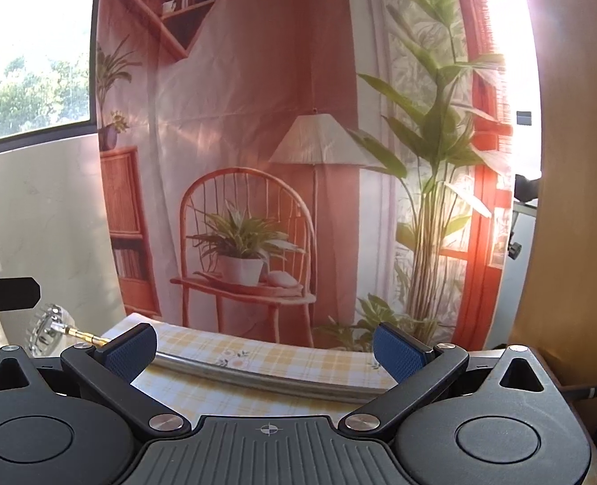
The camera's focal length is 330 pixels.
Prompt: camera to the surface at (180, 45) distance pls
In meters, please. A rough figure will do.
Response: It's roughly 0.78 m from the lens.

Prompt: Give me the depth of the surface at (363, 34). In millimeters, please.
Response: I'd estimate 669 mm.

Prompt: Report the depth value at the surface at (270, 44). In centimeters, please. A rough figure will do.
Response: Somewhere near 73 cm.

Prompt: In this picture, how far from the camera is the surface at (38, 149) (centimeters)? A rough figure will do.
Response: Maybe 102 cm.

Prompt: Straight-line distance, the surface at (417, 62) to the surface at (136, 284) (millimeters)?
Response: Roughly 1102 mm in a straight line.

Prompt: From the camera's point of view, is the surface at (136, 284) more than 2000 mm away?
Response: No

